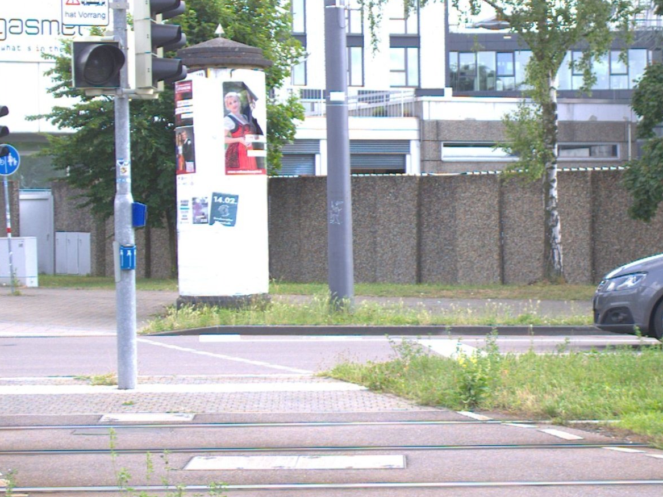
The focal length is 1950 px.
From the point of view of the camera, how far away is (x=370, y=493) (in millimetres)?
10345

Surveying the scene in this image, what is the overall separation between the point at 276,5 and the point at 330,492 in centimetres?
3262

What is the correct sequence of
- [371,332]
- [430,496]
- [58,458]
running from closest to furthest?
[430,496]
[58,458]
[371,332]

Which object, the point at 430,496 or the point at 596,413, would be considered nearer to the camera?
the point at 430,496

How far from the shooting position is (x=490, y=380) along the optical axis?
1450 cm

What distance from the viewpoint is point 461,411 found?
1439 centimetres

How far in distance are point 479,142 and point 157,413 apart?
48600 millimetres

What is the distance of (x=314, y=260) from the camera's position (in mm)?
43094

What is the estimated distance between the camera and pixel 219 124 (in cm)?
3023

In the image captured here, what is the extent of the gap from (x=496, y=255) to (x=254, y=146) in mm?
11002

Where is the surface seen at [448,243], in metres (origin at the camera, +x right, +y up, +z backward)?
(2.47, 0.09, -41.05)

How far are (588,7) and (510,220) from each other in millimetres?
6462

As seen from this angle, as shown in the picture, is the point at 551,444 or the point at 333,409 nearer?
the point at 551,444

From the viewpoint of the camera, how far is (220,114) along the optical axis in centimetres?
3023

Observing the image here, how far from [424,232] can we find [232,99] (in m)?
11.7

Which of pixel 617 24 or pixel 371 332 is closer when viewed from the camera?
pixel 371 332

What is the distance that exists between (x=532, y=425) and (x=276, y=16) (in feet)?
94.7

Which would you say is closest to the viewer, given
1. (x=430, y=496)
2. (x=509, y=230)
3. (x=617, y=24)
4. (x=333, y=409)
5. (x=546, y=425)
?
(x=430, y=496)

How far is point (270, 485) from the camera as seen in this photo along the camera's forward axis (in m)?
10.7

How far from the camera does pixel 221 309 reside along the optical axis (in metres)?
25.9

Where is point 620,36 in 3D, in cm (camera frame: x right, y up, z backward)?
(512, 372, -3445)

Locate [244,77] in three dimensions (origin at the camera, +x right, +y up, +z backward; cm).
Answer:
(-136, 264, -3022)

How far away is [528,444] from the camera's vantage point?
12.4 m
